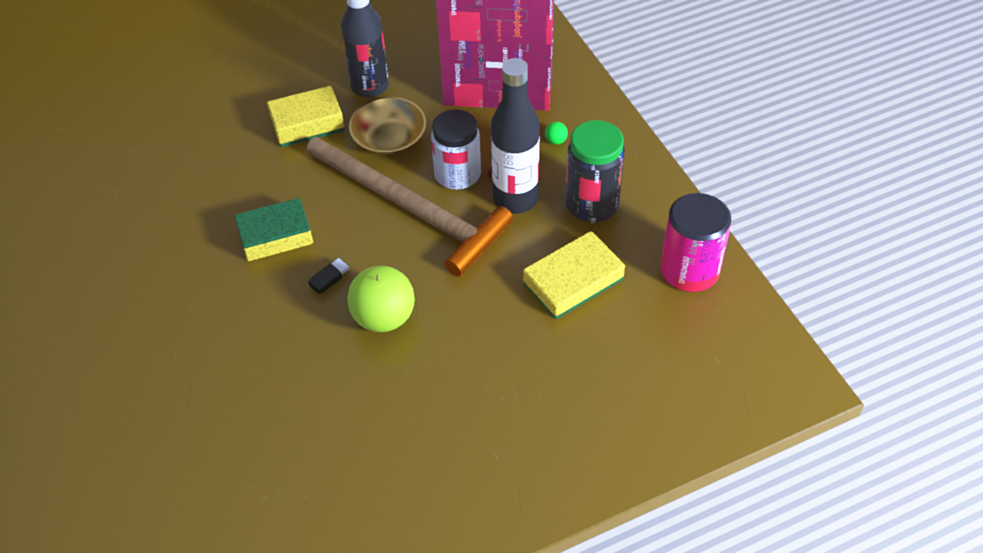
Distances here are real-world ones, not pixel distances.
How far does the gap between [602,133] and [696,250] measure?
0.628 ft

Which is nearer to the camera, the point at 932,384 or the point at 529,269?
the point at 529,269

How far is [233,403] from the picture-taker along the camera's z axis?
1372 millimetres

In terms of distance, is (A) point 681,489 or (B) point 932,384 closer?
(A) point 681,489

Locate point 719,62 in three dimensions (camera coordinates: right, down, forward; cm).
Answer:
(55.1, -51.5, 282.3)

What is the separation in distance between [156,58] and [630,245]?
2.510 feet

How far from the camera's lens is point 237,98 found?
66.05 inches

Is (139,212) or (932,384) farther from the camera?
(932,384)

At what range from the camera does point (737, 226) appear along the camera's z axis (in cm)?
251.6

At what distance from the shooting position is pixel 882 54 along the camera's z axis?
111.40 inches

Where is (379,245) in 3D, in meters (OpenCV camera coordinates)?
(-0.144, -0.040, 1.511)

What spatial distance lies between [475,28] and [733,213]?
1.15 metres

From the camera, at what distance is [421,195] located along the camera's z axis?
1.56 meters

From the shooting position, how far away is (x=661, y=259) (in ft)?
4.81

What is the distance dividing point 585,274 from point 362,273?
27.3cm

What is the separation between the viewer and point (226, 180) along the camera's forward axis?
1583mm

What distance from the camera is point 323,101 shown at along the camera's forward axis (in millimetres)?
1621

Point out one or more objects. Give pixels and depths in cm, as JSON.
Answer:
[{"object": "sponge", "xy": [306, 116], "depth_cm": 160.5}]
